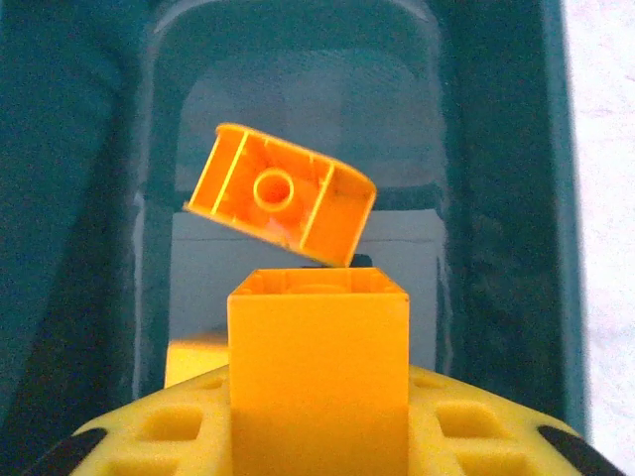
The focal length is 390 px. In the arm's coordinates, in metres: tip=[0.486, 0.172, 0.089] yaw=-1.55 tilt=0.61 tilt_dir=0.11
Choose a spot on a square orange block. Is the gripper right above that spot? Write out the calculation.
Square orange block: pixel (317, 377)
Where the gripper would land: (319, 386)
Offset right in the picture: about 0.002 m
Offset up in the picture: about 0.008 m
Picture right, in the arm's axes = (cos(yaw), sin(yaw)) = (cos(-1.55), sin(-1.55)) = (0.021, -1.000)
Picture up, in the arm's axes = (-sin(yaw), cos(yaw)) = (1.000, 0.021)
Move = offset right * picture right + offset up * picture up = 0.002 * (0.021, -1.000) + 0.008 * (1.000, 0.021) = (0.008, -0.002) m
Goal = tip + move = (0.486, 0.172) + (0.008, -0.002) = (0.494, 0.170) m
Distance to move = sqrt(0.008^2 + (-0.002)^2) = 0.008 m
Lined up (within 0.02 m)? 0.008 < 0.02, so yes
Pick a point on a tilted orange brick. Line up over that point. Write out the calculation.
Tilted orange brick: pixel (283, 203)
Where the gripper would land: (319, 386)
Offset right in the picture: about -0.012 m
Offset up in the picture: about 0.051 m
Picture right, in the arm's axes = (cos(yaw), sin(yaw)) = (cos(-1.55), sin(-1.55)) = (0.021, -1.000)
Picture up, in the arm's axes = (-sin(yaw), cos(yaw)) = (1.000, 0.021)
Move = offset right * picture right + offset up * picture up = -0.012 * (0.021, -1.000) + 0.051 * (1.000, 0.021) = (0.051, 0.013) m
Goal = tip + move = (0.486, 0.172) + (0.051, 0.013) = (0.537, 0.185) m
Distance to move = sqrt(0.051^2 + 0.013^2) = 0.053 m
Lined up before moving (within 0.02 m)? 0.053 >= 0.02, so no
